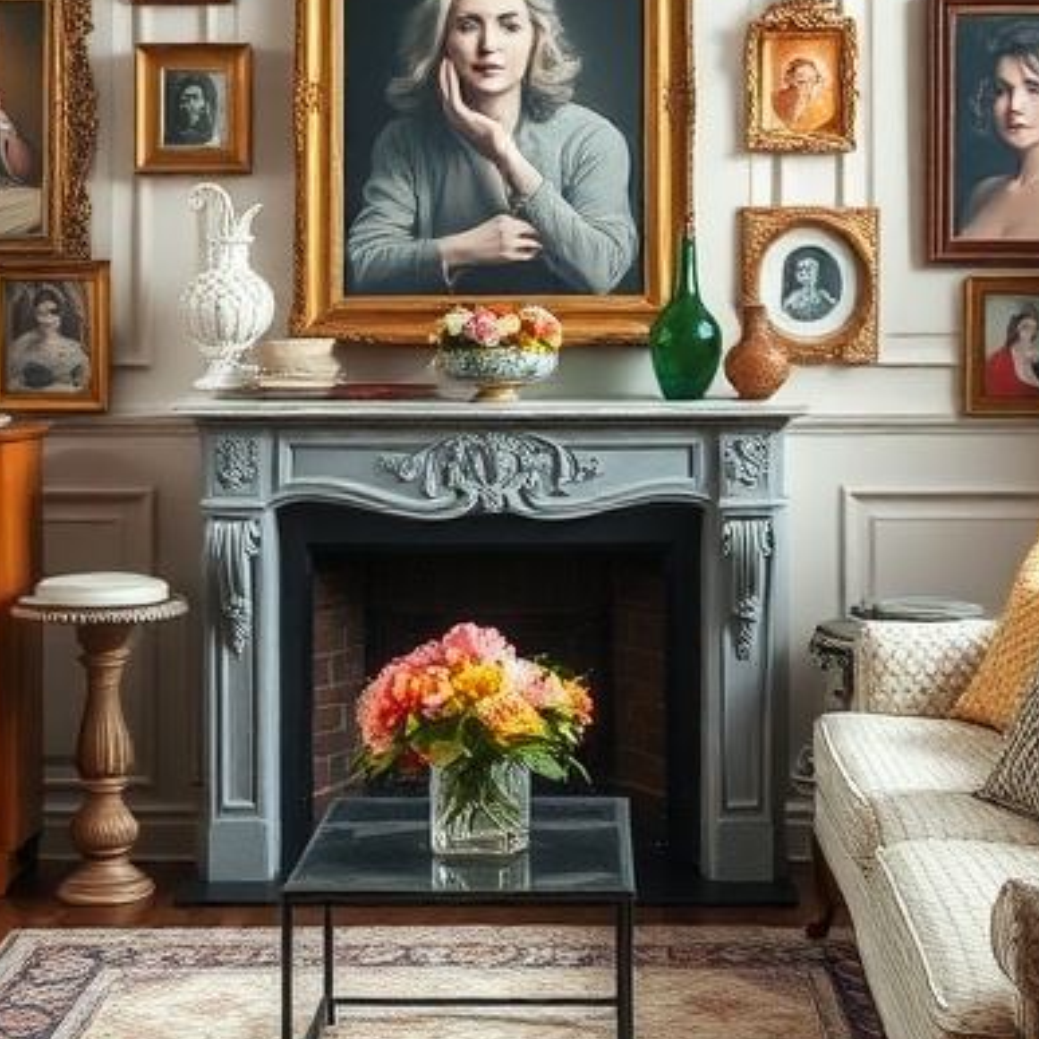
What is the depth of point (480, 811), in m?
4.051
